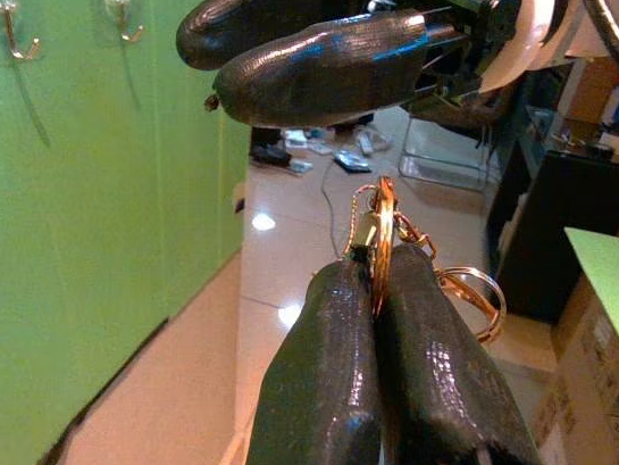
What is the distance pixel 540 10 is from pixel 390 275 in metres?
0.113

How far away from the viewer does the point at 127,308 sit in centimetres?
41.8

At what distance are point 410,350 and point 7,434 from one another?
35.1 centimetres

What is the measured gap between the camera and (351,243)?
91mm

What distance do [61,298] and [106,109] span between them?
13.7 cm

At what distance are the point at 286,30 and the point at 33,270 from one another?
0.792 feet

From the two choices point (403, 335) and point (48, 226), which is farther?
point (48, 226)

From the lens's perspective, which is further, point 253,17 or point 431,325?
point 253,17

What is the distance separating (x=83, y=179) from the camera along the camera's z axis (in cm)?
32.5

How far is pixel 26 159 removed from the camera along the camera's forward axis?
0.908ft

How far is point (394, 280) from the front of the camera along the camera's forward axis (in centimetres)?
8.0

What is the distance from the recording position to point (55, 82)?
282 mm

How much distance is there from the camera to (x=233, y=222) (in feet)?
2.012

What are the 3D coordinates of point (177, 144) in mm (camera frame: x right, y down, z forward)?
(-122, -81, 432)

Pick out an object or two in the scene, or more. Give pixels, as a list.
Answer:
- gold key ring (382, 226)

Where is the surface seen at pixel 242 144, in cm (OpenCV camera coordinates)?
(-8.3, -10.9, 57.6)

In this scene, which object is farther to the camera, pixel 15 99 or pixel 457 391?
pixel 15 99

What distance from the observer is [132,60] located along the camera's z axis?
343 mm
